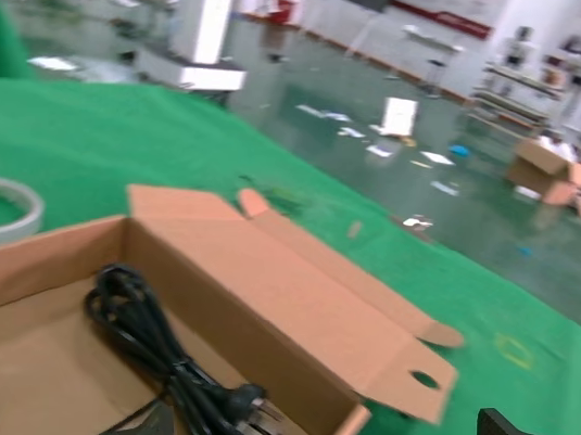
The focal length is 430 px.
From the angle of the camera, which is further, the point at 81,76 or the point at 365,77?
the point at 365,77

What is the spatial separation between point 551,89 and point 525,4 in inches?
42.73

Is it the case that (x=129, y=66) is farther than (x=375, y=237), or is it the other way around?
(x=129, y=66)

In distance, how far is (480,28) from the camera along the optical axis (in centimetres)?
559.0

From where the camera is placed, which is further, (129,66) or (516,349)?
(129,66)

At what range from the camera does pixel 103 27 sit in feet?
13.745

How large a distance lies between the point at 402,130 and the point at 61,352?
3.979 metres

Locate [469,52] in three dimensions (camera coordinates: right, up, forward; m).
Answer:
(2.409, 2.217, 5.722)

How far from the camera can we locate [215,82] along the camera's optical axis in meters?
3.064

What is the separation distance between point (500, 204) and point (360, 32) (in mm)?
4181

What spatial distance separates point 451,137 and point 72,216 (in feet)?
15.410

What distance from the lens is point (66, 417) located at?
0.812 feet

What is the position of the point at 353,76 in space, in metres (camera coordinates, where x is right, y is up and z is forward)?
(0.826, 1.844, 5.627)

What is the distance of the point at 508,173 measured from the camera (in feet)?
12.541

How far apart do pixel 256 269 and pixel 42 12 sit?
463.9 cm

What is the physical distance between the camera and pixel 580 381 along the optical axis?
1.425 feet

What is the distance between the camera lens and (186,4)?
281.1cm

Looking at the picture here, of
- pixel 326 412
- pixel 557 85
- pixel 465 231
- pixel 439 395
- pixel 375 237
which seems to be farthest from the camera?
pixel 557 85

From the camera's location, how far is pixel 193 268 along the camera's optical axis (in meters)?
0.331

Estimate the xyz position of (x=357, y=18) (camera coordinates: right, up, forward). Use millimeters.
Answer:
(1004, 2955, 6412)

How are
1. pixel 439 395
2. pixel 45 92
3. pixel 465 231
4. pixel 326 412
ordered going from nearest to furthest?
pixel 326 412 < pixel 439 395 < pixel 45 92 < pixel 465 231

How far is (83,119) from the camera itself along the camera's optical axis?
0.606 meters

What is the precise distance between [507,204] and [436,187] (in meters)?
0.674
